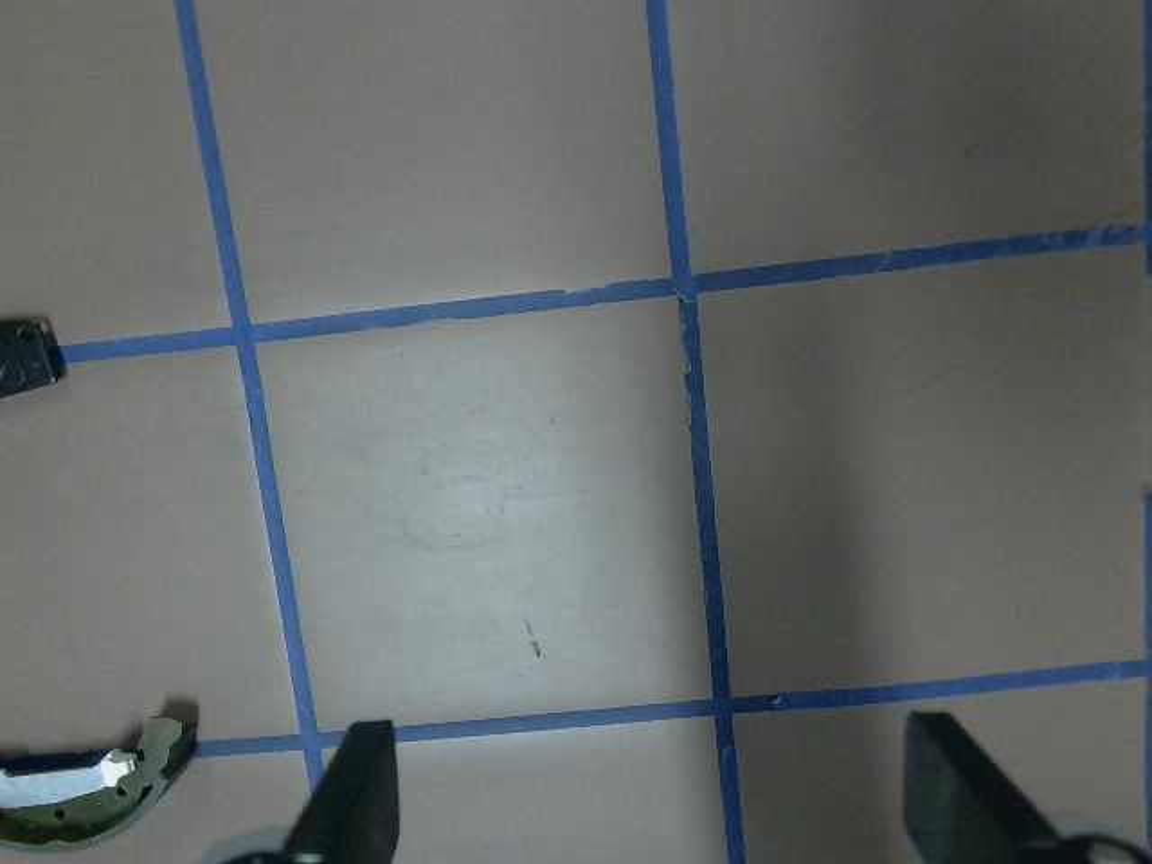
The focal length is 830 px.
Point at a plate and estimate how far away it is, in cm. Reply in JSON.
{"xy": [27, 355], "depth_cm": 44.9}
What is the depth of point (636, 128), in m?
0.43
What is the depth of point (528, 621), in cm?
47.3
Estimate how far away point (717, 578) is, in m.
0.47
